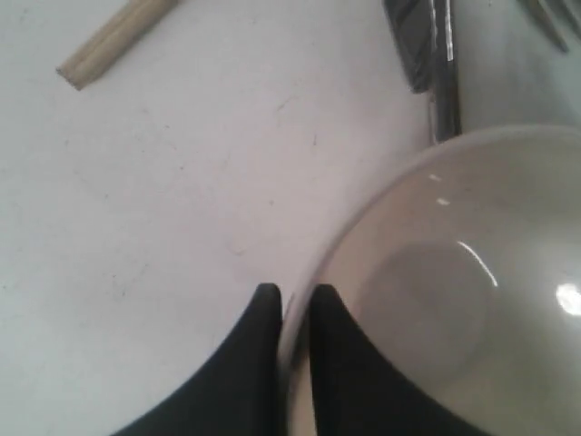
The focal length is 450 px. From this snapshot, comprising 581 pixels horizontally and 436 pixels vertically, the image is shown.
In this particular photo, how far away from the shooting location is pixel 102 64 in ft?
0.41

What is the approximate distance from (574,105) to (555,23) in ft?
0.09

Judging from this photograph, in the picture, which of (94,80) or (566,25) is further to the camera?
(566,25)

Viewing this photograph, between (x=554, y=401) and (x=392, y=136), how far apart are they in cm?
9.6

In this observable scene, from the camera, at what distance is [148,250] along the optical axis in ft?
0.42

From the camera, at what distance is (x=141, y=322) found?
0.13 metres

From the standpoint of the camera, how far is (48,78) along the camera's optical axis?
4.90 inches

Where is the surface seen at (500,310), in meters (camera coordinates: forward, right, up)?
(0.142, 0.067, -0.035)

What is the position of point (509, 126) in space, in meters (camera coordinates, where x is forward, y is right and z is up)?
(0.141, 0.069, 0.022)

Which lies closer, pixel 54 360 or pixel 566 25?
pixel 54 360

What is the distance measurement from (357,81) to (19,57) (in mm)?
96

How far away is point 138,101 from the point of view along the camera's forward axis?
5.05 inches

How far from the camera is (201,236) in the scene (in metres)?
0.13

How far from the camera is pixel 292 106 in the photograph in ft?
0.45

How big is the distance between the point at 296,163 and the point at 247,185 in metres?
0.02

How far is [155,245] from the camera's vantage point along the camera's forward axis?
0.422 feet

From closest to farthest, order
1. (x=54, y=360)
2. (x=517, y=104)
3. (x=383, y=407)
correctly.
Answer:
(x=383, y=407) → (x=54, y=360) → (x=517, y=104)

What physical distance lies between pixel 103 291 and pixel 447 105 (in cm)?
11.7

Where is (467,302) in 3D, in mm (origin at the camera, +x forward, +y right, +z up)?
(141, 56, -33)

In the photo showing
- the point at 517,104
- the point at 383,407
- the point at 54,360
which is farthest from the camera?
the point at 517,104

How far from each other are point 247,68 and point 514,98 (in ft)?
0.29

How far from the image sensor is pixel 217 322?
0.429ft
